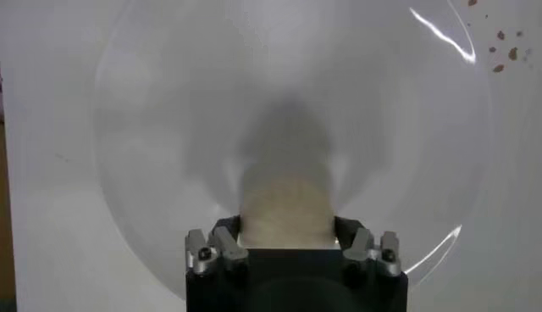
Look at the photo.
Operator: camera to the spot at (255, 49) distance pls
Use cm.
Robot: 23.5
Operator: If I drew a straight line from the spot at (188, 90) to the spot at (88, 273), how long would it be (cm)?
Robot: 18.3
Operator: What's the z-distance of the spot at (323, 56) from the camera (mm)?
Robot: 239
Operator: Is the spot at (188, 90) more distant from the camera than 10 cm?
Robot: Yes.
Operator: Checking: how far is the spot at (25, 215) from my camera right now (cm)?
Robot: 23.6
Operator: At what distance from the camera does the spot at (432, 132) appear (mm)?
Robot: 246
